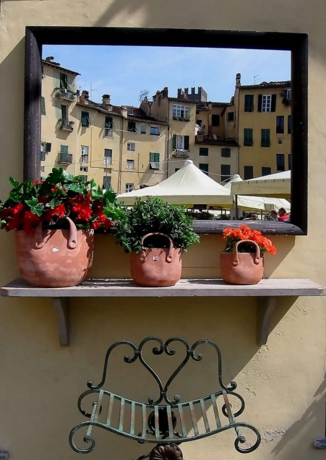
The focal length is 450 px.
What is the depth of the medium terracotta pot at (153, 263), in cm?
217.6
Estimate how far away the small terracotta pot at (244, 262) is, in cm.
224.6
